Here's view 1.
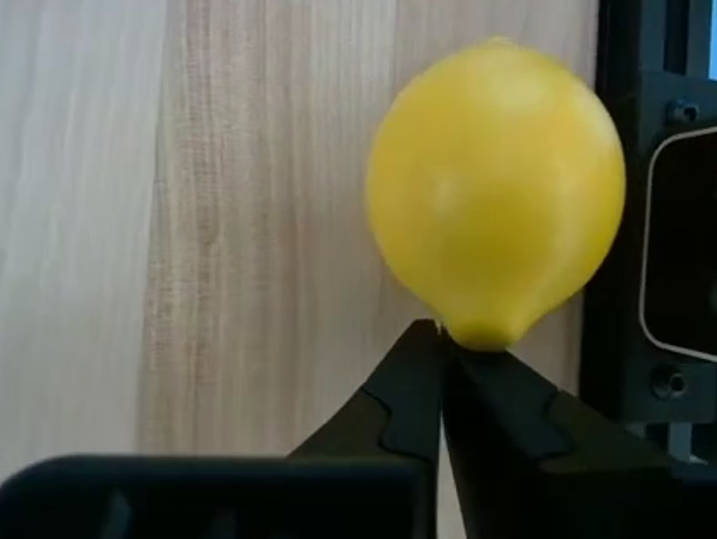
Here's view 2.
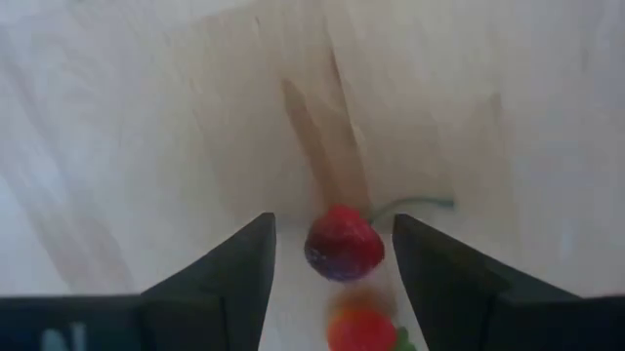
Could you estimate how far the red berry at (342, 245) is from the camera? 9.8 cm
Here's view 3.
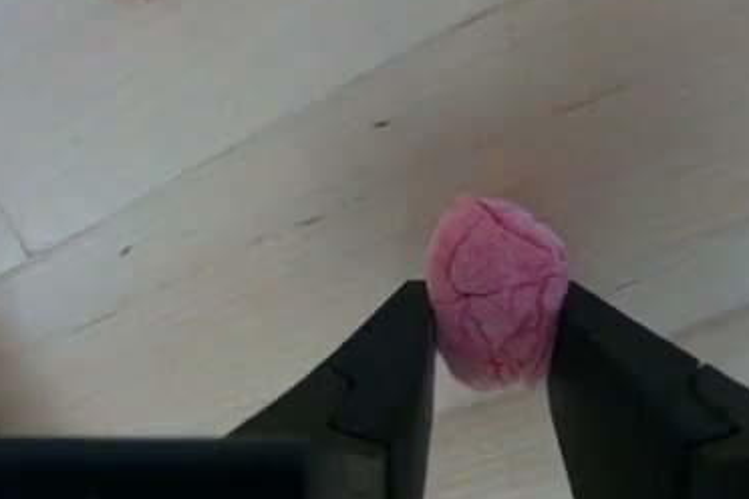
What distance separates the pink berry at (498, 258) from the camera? 9.7 cm
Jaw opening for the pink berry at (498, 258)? 2.0 cm
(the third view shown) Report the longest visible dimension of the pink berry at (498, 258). 2.9 cm
